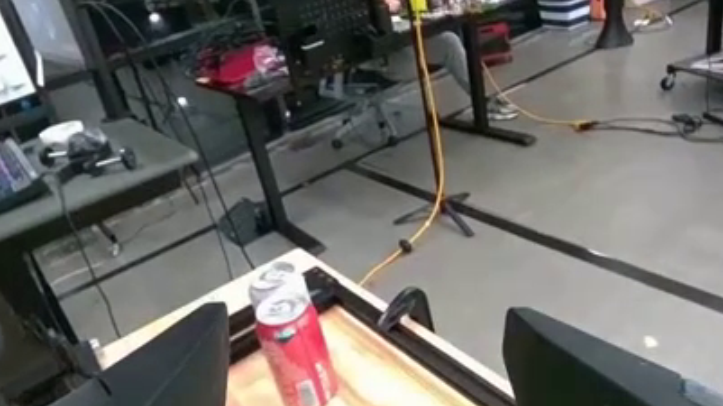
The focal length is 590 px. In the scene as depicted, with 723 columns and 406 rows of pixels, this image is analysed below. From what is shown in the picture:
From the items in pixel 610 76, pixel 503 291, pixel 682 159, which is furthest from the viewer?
pixel 610 76

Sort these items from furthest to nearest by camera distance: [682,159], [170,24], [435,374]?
[170,24] → [682,159] → [435,374]

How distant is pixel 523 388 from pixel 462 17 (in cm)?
306.5

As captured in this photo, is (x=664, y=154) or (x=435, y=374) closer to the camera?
(x=435, y=374)

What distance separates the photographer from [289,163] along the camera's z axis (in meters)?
3.801

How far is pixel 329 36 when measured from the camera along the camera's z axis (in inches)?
96.56

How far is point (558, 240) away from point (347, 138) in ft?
5.979

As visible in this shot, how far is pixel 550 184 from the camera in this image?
9.378ft

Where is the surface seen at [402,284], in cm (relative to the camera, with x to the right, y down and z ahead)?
(16.2, 32.5, 233.7)

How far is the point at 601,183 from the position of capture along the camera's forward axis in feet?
9.100

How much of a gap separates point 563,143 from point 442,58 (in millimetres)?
959

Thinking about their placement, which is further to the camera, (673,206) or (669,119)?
(669,119)

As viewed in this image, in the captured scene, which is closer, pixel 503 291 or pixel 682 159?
pixel 503 291

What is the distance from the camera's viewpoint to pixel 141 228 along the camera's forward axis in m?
3.372

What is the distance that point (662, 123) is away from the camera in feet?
10.560

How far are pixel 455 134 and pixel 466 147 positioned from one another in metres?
0.253

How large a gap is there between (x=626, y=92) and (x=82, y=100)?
3187mm

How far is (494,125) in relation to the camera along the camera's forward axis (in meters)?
3.732

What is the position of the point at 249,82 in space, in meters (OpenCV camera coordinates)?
(-0.495, -0.531, 2.572)

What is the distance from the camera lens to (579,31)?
17.002 ft

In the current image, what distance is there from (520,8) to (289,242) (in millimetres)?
3784

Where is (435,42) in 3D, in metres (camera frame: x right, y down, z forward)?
(0.452, -0.993, 3.699)

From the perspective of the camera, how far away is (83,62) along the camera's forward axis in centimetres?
98.6
